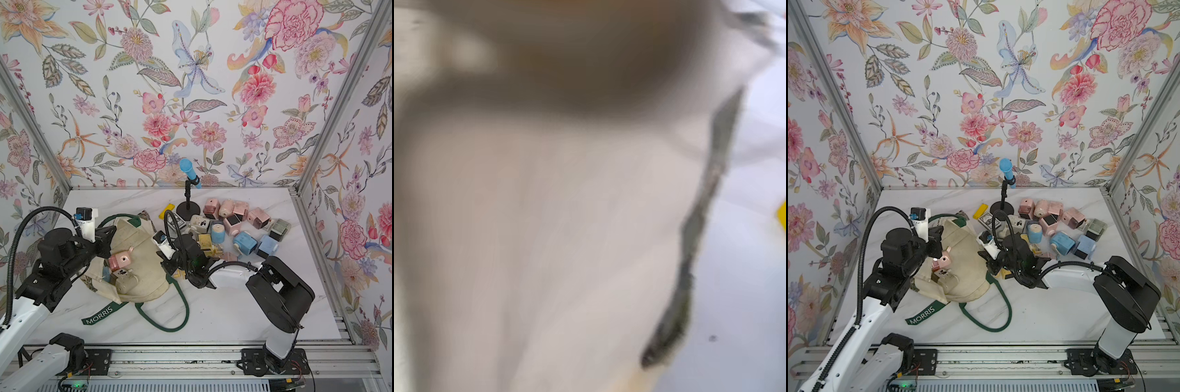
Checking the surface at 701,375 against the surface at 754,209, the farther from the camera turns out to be the surface at 754,209.
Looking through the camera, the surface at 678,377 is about 23.5 cm away.
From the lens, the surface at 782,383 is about 24.6 cm away.
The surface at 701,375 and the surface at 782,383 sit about 3.7 cm from each other.
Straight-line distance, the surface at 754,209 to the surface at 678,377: 11.9 cm.
